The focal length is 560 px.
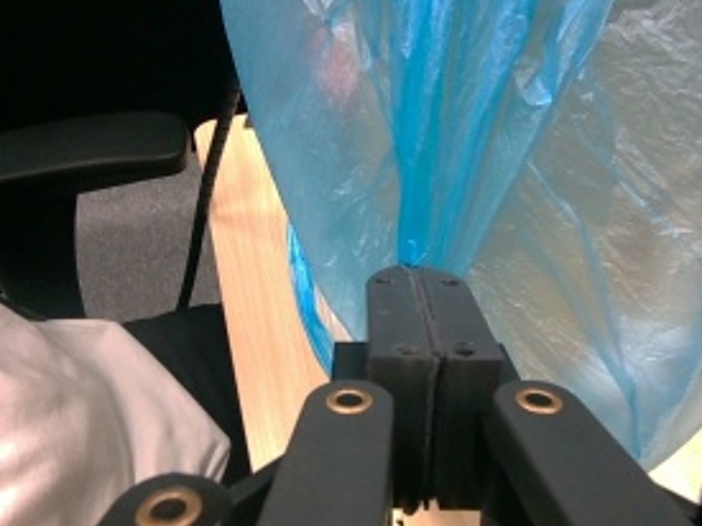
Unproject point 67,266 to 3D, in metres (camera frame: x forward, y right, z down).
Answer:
(0.543, -0.275, 0.004)

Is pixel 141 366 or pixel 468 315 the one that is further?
pixel 141 366

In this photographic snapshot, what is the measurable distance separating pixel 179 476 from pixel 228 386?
1.344ft

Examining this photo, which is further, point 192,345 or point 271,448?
point 192,345

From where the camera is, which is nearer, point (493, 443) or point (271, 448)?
point (493, 443)

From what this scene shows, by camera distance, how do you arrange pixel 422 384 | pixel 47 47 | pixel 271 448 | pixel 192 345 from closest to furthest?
pixel 422 384
pixel 271 448
pixel 192 345
pixel 47 47

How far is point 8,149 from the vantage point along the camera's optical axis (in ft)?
1.56

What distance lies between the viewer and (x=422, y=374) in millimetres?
87

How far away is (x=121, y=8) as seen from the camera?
1.15 m

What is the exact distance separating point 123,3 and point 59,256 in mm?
829

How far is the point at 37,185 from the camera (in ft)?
1.48

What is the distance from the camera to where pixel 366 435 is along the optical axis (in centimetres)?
7.0

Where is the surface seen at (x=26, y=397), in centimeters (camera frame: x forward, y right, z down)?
(31.9, -18.6, 7.7)

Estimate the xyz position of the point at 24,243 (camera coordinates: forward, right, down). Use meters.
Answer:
(0.501, -0.292, -0.017)

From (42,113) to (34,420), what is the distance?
1195 mm

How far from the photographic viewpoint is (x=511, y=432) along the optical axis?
0.07m

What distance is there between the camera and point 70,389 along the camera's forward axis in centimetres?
35.8

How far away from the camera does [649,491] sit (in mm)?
60

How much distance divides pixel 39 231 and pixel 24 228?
0.041 feet

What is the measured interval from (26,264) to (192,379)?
203 mm

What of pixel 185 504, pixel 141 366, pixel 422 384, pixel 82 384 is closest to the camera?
pixel 185 504

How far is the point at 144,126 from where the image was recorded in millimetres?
493

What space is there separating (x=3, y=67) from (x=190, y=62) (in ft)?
1.25
